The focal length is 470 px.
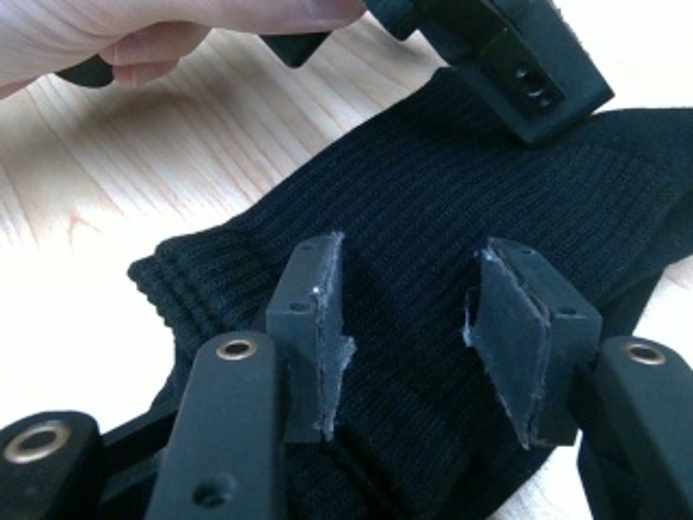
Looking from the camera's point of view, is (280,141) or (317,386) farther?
(280,141)

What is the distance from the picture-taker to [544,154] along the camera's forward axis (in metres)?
0.117

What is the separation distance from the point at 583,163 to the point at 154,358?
11.9 centimetres

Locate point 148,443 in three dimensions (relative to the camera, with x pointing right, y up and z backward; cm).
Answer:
(-2.6, -2.4, -6.4)

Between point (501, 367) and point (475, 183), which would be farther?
point (475, 183)

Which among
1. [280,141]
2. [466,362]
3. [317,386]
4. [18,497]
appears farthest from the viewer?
[280,141]

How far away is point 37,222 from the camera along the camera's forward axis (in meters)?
0.150

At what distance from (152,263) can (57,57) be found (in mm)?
55

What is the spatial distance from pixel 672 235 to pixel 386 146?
0.071 m

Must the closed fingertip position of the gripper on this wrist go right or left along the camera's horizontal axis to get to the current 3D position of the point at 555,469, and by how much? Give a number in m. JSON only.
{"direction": "right", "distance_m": 0.025}

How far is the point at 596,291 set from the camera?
0.097 metres

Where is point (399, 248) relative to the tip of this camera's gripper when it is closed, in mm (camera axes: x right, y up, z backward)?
(-4, 9, 8)

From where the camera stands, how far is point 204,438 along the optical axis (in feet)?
0.168

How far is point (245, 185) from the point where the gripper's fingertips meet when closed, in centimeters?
6.7

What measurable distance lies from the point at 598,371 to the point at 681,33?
0.544ft

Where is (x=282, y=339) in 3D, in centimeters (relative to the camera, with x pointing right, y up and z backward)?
(-0.9, -1.2, -7.1)

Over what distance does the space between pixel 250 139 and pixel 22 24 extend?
0.068 metres

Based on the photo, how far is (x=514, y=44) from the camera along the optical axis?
0.099 metres

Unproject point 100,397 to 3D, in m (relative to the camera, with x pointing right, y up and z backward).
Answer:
(-0.060, -0.034, -0.119)

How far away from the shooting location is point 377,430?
90mm

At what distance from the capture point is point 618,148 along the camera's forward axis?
113 millimetres

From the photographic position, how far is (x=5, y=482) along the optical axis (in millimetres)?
49

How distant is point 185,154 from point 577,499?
0.480 feet

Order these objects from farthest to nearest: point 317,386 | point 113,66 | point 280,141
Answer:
1. point 280,141
2. point 113,66
3. point 317,386

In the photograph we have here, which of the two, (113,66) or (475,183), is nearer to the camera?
(475,183)

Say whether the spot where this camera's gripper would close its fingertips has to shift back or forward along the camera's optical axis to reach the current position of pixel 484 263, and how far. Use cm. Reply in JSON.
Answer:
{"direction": "back", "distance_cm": 1.8}

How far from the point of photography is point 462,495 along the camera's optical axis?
0.089m
